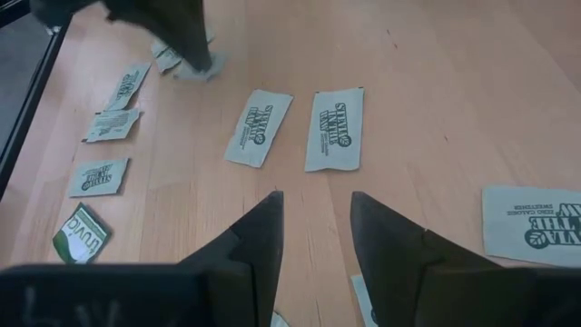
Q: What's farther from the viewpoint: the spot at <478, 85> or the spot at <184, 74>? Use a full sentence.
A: Ranking the spot at <478, 85> and the spot at <184, 74> by depth, the farther comes out as the spot at <184, 74>.
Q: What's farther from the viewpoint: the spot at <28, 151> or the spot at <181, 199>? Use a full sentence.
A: Ranking the spot at <28, 151> and the spot at <181, 199> by depth, the farther comes out as the spot at <28, 151>.
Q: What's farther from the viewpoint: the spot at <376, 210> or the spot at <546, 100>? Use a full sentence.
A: Ranking the spot at <376, 210> and the spot at <546, 100> by depth, the farther comes out as the spot at <546, 100>.
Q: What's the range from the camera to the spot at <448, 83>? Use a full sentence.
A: In this image, the depth of the spot at <448, 83> is roughly 18.3 cm.
